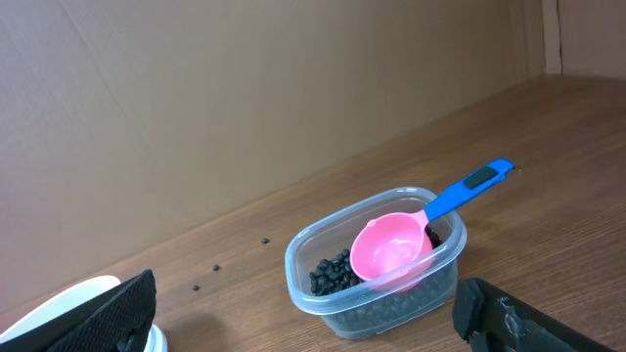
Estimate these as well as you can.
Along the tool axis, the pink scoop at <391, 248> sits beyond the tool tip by 17.1 cm.
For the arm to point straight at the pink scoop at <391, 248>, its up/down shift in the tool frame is 11.5 cm down.
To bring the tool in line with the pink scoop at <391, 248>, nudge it right.
